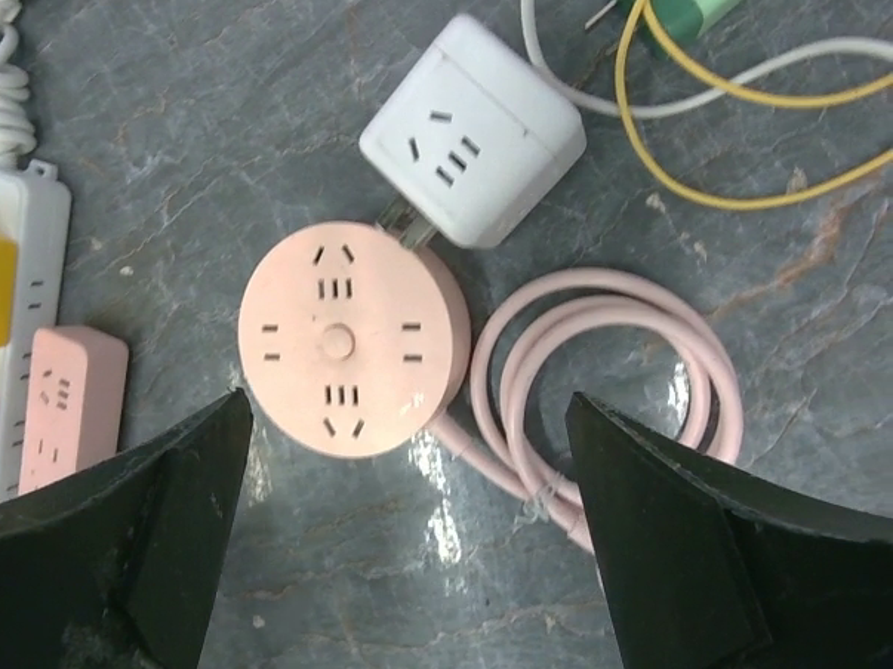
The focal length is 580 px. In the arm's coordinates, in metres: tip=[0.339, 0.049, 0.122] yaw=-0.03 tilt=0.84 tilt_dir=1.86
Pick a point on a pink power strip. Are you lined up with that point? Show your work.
Pink power strip: pixel (79, 363)
Spot straight below the gripper: (491, 356)
Offset right in the image ≈ -0.207 m
Offset up in the image ≈ -0.008 m
Image right, in the arm's axes = (cos(yaw), sin(yaw)) = (cos(-0.03), sin(-0.03)) = (1.000, -0.030)
Image up, in the arm's axes = (-sin(yaw), cos(yaw)) = (0.030, 1.000)
Move = offset right * image right + offset up * image up = -0.207 * (1.000, -0.030) + (-0.008) * (0.030, 1.000) = (-0.207, -0.002) m
Goal = tip + move = (0.339, 0.049) + (-0.207, -0.002) = (0.132, 0.047) m
Length of the move = sqrt((-0.207)^2 + (-0.002)^2) = 0.207 m
Lined up (within 0.02 m)? 0.207 >= 0.02, so no
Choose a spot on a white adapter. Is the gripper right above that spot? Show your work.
White adapter: pixel (473, 139)
Spot straight below the gripper: (491, 356)
Offset right in the image ≈ 0.005 m, after correcting for the viewing angle (in raw pixels, the point is left of the landing spot)
Offset up in the image ≈ 0.078 m
Image right, in the arm's axes = (cos(yaw), sin(yaw)) = (cos(-0.03), sin(-0.03)) = (1.000, -0.030)
Image up, in the arm's axes = (-sin(yaw), cos(yaw)) = (0.030, 1.000)
Move = offset right * image right + offset up * image up = 0.005 * (1.000, -0.030) + 0.078 * (0.030, 1.000) = (0.007, 0.078) m
Goal = tip + move = (0.339, 0.049) + (0.007, 0.078) = (0.346, 0.127) m
Length of the move = sqrt(0.007^2 + 0.078^2) = 0.078 m
Lined up (within 0.02 m)? 0.078 >= 0.02, so no
